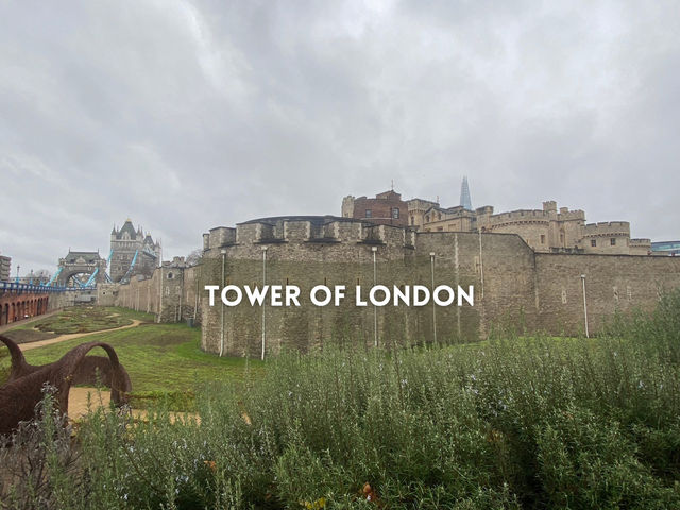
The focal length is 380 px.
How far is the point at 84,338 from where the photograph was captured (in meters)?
25.0

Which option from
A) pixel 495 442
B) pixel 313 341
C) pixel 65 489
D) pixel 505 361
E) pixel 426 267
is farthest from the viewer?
pixel 426 267

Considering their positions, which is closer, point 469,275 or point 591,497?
point 591,497

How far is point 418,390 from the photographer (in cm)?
441

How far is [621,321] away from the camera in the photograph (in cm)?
611

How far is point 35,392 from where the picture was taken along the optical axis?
6.00 metres

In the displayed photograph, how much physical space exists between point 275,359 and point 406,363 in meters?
1.82

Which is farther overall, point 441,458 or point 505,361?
point 505,361

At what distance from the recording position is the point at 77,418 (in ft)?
26.6

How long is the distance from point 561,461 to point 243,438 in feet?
9.20

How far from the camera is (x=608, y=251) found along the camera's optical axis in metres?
38.9

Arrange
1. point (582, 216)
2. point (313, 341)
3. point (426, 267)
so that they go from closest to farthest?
point (313, 341)
point (426, 267)
point (582, 216)

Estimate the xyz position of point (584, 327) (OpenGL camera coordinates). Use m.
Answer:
(15.02, -4.46, -23.61)

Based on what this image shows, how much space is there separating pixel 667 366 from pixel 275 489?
460 centimetres

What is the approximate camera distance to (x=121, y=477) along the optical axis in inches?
109

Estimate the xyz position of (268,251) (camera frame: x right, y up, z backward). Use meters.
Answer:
(-3.46, 0.18, -18.59)

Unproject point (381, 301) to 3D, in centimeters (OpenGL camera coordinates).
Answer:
(203, -224, -1866)

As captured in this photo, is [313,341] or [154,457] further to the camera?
[313,341]

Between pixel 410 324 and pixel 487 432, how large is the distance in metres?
17.0

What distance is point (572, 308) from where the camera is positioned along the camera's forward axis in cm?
2370

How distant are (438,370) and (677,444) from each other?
214 centimetres

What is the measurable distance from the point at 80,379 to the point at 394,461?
9627mm

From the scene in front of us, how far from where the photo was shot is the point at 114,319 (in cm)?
3844
